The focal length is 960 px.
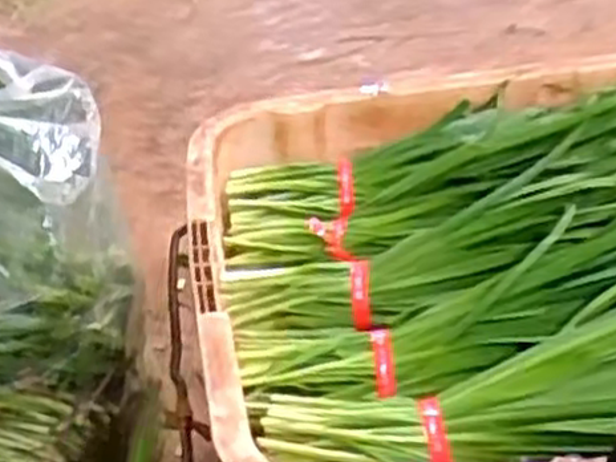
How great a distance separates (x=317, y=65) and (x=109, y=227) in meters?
0.925

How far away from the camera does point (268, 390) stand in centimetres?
67.0

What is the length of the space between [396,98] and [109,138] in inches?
28.03

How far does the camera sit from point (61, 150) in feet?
2.645

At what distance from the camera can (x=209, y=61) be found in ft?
5.665

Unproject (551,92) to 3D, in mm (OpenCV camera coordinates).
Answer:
(197, -114, 817)

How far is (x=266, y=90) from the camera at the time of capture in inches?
64.49

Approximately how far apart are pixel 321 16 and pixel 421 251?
116.7 cm

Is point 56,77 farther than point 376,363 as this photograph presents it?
Yes

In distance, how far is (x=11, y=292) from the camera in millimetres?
726

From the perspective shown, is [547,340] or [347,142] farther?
[347,142]

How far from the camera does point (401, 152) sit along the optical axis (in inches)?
33.38

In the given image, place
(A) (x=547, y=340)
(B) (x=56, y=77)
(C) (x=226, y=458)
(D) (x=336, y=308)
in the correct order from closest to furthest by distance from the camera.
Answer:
1. (C) (x=226, y=458)
2. (A) (x=547, y=340)
3. (D) (x=336, y=308)
4. (B) (x=56, y=77)

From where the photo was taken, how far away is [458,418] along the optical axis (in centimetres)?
58.9

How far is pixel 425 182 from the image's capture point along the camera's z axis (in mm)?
791

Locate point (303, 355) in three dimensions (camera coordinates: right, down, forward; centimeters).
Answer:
(-0.4, 8.7, 67.6)

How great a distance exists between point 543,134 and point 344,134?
18.8cm

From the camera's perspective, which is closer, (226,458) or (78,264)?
(226,458)

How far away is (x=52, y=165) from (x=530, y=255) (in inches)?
15.47

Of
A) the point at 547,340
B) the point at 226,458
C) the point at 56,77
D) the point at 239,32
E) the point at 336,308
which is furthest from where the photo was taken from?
the point at 239,32

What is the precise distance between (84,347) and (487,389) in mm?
339

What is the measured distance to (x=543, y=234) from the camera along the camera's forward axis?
682 millimetres

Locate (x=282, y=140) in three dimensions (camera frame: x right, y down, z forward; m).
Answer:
(-0.024, -0.082, 0.873)
